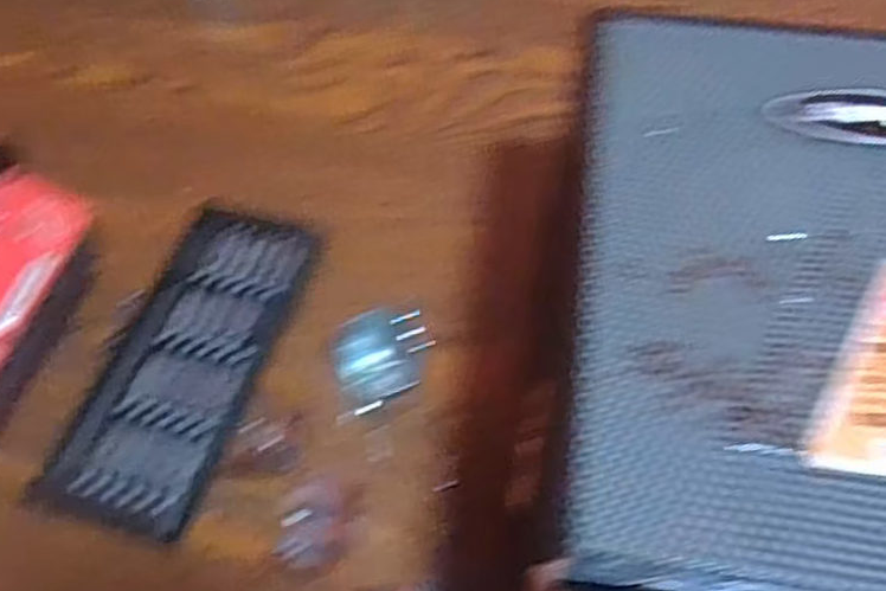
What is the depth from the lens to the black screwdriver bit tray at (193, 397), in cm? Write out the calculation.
Edges: (257, 212), (98, 525)
Physical span across the view: about 14.6 cm
Span in the image = sqrt((257 - 98)^2 + (525 - 212)^2) = 351 px
Focal length: about 860 px
Distance from the camera = focal length * physical span / span in the image = 860 * 14.6 / 351 = 35.8 cm
